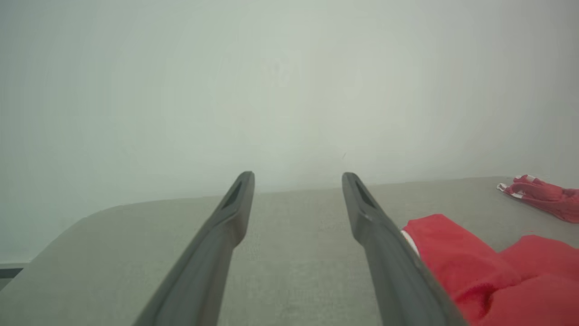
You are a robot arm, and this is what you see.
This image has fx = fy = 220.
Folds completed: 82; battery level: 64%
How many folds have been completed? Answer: 82 folds
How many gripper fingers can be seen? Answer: Two
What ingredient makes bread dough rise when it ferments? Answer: Yeast
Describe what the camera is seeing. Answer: Two dark gripper fingers reach over a plain grey-beige surface with a pale wall behind it. Bunched red fabric lies at the lower right, and a smaller red item with some white on it sits farther back near the right edge.
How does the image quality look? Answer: The picture is evenly lit but slightly hazy and soft, with low contrast.
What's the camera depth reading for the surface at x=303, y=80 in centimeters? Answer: That's 54.9 centimetres.
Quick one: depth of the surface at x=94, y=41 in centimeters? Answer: Its depth is about 44.7 centimetres.
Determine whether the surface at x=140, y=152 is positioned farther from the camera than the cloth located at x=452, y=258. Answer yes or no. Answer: yes
